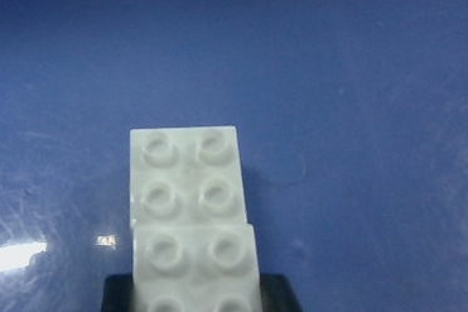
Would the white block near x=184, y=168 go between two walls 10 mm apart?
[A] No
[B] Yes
[A]
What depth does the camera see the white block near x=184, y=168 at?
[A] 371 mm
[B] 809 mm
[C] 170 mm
[C]
